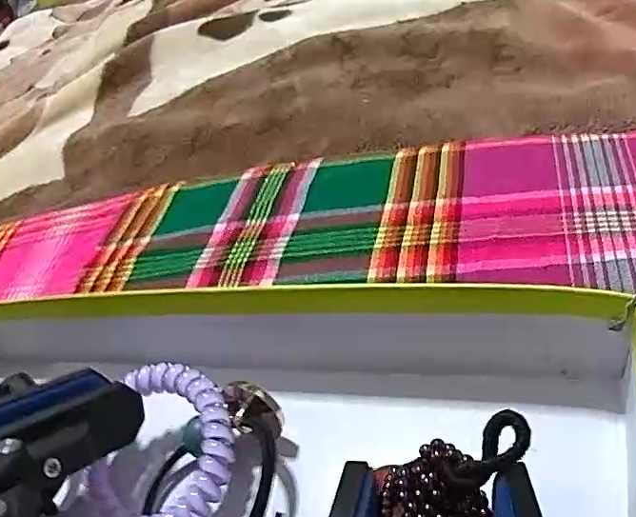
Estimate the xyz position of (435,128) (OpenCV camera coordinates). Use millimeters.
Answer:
(79, -92, 395)

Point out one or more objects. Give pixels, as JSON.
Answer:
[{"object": "purple spiral bracelet", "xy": [185, 458]}, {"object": "dark beaded bracelet", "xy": [436, 504]}]

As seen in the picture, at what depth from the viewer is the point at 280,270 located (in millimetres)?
226

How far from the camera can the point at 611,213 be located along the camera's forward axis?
0.20 metres

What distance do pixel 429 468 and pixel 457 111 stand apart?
1.081ft

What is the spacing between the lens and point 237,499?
0.502ft

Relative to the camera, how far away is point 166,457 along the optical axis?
17.2 centimetres

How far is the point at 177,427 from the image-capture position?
18.0 cm

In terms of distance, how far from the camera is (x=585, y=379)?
0.473 ft

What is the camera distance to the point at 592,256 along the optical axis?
0.18 m

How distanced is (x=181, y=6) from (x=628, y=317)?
0.84 meters

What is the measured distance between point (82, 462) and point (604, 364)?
141 mm

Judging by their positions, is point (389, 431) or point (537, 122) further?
point (537, 122)

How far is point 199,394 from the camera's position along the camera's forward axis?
16.1 cm

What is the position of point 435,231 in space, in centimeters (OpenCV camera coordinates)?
(4.3, -1.0, 21.6)

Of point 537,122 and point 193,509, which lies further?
point 537,122

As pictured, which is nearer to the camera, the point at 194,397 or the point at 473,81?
the point at 194,397

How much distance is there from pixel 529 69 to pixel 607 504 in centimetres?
38.5
